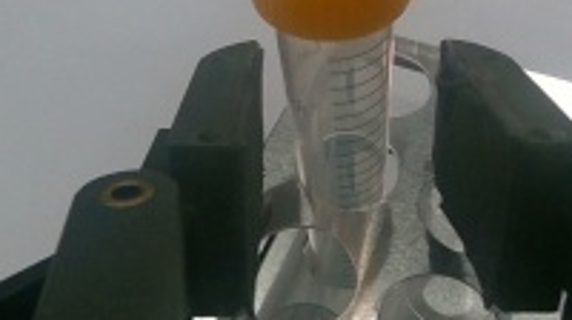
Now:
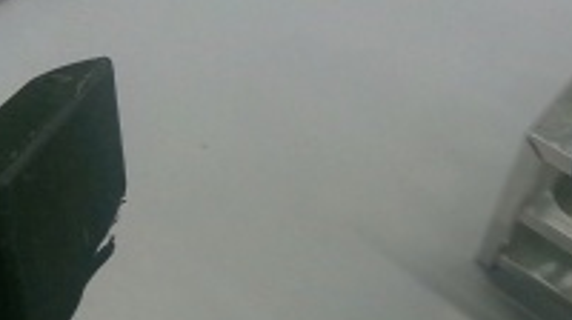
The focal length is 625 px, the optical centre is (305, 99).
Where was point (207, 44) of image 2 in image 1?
out of view
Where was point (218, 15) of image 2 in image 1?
out of view
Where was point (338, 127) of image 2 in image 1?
out of view
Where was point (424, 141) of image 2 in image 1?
out of view
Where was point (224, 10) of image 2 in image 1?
out of view
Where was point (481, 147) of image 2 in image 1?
out of view
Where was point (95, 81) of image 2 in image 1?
on the gripper
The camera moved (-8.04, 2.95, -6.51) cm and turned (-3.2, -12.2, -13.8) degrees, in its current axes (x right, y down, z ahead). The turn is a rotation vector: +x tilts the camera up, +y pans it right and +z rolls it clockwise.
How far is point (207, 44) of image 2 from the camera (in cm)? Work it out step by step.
Match in image 1: out of view, so can't triangulate
Depth ≈ 28.1 cm
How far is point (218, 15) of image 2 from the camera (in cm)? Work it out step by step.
Match in image 1: out of view, so can't triangulate
Depth ≈ 29.2 cm
